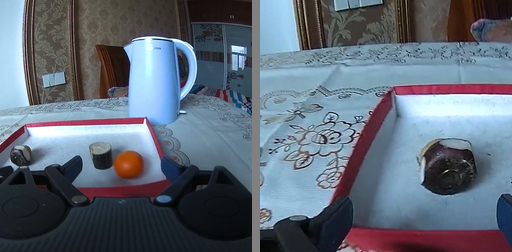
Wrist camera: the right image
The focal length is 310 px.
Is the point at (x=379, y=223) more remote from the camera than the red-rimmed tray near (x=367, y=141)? no
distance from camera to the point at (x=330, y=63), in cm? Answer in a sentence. Measured from the camera, the point at (x=330, y=63) is 57.2 cm away.
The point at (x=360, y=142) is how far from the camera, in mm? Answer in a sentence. The depth of the point at (x=360, y=142) is 247 mm.
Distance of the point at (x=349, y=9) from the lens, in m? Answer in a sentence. The z-distance from the camera to the point at (x=349, y=9) is 0.964 m.
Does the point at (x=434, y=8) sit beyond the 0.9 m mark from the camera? yes
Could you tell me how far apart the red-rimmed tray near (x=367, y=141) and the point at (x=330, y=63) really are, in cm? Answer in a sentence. In the real scene, the red-rimmed tray near (x=367, y=141) and the point at (x=330, y=63) are separated by 35.2 cm, point to point.
